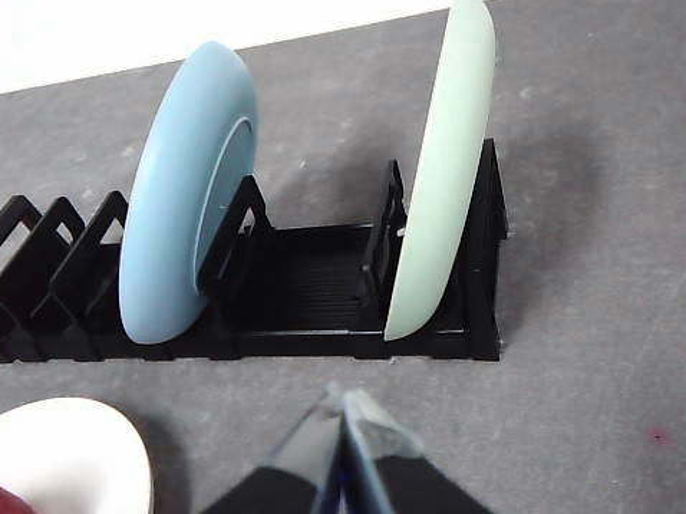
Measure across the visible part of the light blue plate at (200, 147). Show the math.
True span: about 17.9 cm
Opposite edges: (133, 341), (234, 55)
Span in pixels = sqrt((234 - 133)^2 + (341 - 55)^2) = 303 px
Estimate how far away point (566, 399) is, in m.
0.357
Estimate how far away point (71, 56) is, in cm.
88.2
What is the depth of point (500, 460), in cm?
34.5
